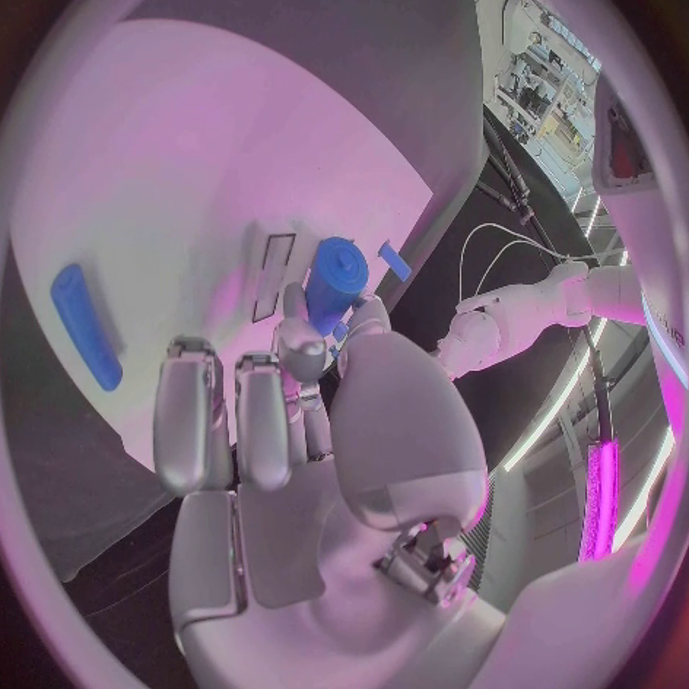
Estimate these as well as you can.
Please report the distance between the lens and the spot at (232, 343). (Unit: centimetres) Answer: I'd say 13.8 cm.
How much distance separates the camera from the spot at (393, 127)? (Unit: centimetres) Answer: The camera is 11.0 cm from the spot at (393, 127).
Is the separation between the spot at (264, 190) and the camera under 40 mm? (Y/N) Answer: N
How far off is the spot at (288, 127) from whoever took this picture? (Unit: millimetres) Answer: Depth: 66 mm.
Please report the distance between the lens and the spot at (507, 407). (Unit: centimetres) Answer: Estimated at 83.3 cm.
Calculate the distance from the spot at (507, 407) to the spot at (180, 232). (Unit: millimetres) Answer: Around 1262 mm.
